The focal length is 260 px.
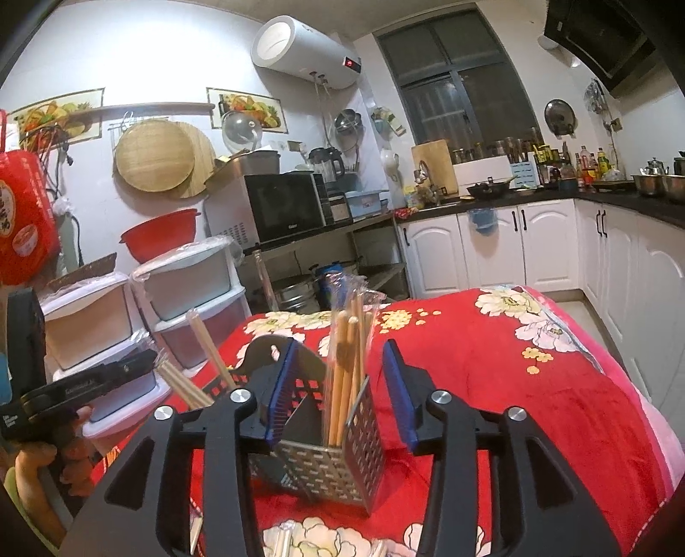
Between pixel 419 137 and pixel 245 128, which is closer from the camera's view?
pixel 245 128

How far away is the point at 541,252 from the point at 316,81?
6.375 feet

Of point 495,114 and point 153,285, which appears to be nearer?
point 153,285

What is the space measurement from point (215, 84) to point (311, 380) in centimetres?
158.8

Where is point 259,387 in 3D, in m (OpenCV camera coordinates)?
(-0.027, 0.036, 0.081)

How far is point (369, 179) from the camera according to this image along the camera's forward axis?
77.82 inches

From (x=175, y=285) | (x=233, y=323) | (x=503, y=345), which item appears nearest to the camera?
(x=503, y=345)

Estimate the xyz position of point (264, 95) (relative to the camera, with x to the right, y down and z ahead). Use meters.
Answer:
(-0.485, -1.198, 1.332)

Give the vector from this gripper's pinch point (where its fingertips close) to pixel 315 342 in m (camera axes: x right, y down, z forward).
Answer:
(-0.050, 0.085, 0.391)

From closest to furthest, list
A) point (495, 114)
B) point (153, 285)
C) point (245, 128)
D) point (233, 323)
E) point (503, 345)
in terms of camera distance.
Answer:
point (503, 345)
point (153, 285)
point (233, 323)
point (245, 128)
point (495, 114)

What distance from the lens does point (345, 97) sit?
71.12 inches

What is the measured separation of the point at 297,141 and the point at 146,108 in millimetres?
1028

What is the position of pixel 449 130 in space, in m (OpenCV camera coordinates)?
(0.965, -1.339, 1.903)

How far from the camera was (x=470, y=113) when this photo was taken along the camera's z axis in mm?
1708

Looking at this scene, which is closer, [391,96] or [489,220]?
[489,220]

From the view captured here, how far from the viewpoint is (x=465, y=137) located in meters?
1.83

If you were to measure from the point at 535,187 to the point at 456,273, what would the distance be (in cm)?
95.5

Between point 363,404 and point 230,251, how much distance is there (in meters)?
0.78

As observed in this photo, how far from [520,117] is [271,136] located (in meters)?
1.93

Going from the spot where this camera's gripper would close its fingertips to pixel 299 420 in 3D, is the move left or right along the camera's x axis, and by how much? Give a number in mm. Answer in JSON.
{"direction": "left", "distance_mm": 36}

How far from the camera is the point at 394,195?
6.687 feet

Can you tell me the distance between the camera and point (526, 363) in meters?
0.28

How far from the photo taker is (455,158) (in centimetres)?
187.9

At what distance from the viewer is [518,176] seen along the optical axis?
155.7 centimetres

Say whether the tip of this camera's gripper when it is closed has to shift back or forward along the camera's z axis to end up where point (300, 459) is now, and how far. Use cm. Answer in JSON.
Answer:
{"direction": "forward", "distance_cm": 3.9}

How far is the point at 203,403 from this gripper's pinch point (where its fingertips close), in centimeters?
14.1

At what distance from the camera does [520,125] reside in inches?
57.82
